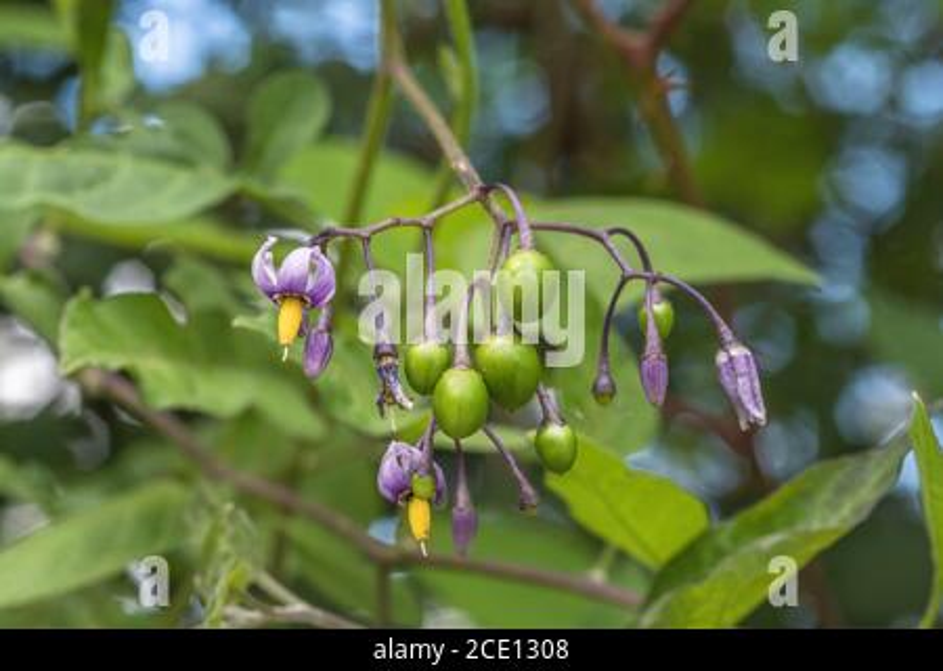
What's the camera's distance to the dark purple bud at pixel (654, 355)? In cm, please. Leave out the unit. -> 29.1
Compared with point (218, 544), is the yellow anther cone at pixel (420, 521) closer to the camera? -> yes
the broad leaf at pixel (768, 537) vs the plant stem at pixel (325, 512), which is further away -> plant stem
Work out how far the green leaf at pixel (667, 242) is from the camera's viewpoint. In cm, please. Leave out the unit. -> 39.0
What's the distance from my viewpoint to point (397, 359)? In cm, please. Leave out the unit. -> 29.1
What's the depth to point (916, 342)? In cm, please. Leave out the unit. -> 47.7
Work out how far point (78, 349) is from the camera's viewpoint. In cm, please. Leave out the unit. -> 33.6
